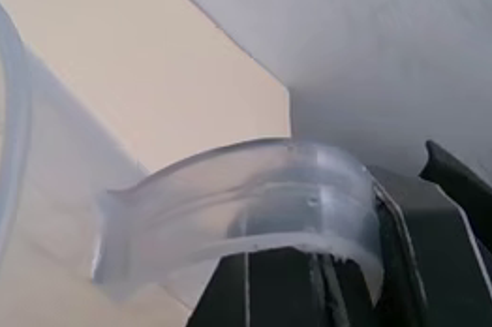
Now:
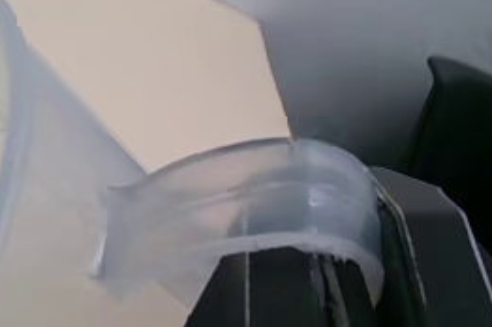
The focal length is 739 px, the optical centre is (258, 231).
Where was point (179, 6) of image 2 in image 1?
[223, 56]
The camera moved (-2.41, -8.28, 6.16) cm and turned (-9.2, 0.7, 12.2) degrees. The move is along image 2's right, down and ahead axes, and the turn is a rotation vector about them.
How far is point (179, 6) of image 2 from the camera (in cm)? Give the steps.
In image 1: (223, 56)
Lens distortion: small
With the camera's turn undone = (223, 56) rotated by (9.2, -0.7, -12.2) degrees = (161, -61)
Disparity in y = -61 - 6 = -67 px
Pixels from centre = -61 - 231 = -292 px
Depth = (focal length * move down - pixels from centre * move ahead) / disparity = (739 * (-8.28) - (-292) * 6.16) / (-67) = (-6118.92 - (-1798.72)) / (-67) = -4320.2 / (-67) = 64.5 cm
